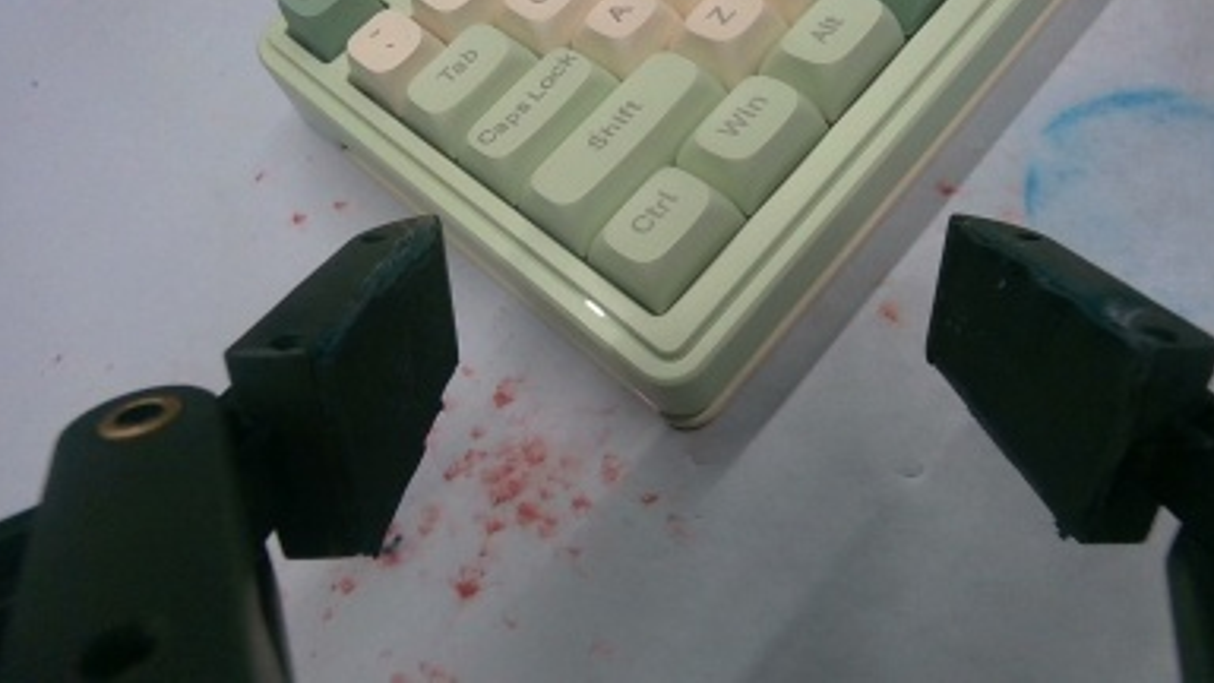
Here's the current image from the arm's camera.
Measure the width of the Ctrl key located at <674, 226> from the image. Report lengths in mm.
Something like 22 millimetres.
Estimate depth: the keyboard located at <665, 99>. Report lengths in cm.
It's about 12.3 centimetres away.
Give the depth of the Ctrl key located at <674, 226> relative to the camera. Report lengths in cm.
Maybe 11.2 centimetres.
